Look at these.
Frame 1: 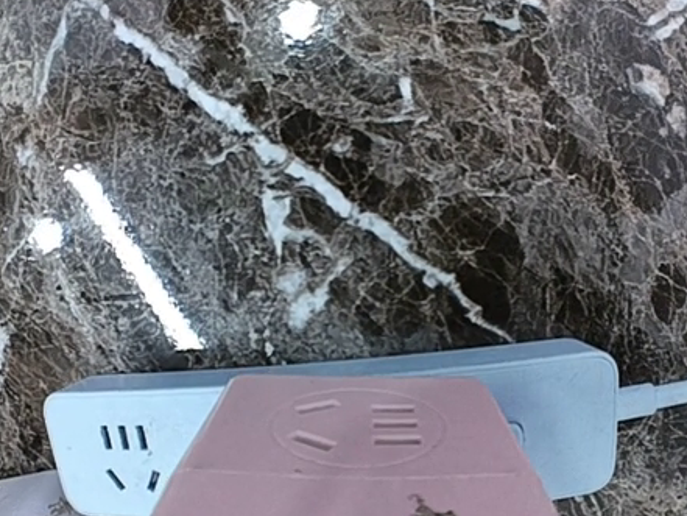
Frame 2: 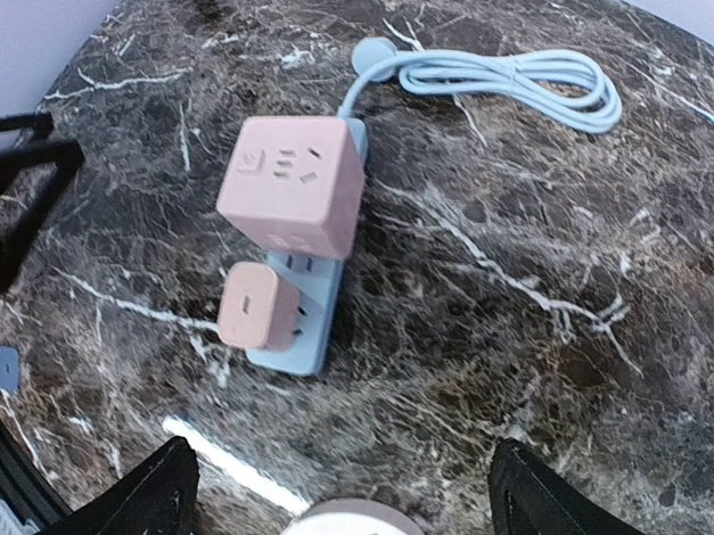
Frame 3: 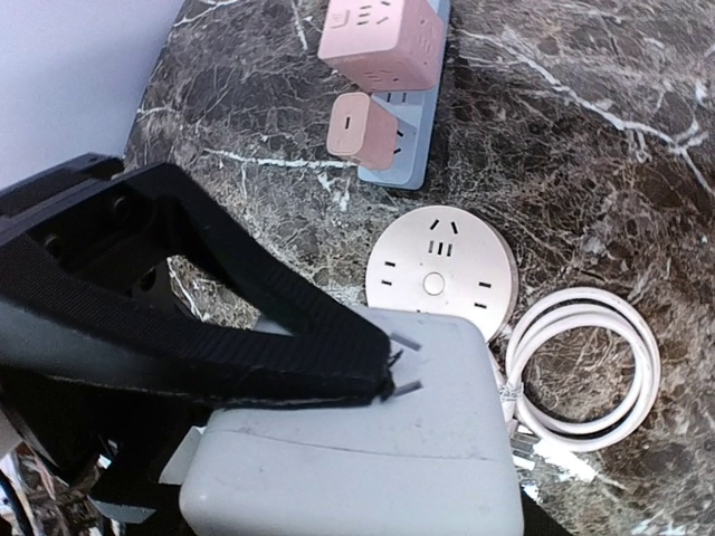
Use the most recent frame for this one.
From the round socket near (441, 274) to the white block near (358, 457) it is 7.6 inches.
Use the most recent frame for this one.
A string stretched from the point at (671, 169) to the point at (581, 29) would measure 4.7 inches.
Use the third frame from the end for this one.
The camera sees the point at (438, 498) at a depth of 2.6 inches.
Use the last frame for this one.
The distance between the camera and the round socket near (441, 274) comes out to 9.3 inches.
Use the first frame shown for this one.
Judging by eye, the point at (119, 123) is 6.6 inches from the camera.
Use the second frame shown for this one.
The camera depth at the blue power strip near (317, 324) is 8.8 inches.
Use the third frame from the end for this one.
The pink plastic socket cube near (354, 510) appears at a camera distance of 2.6 inches.
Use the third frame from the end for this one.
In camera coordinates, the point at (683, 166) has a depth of 6.0 inches.
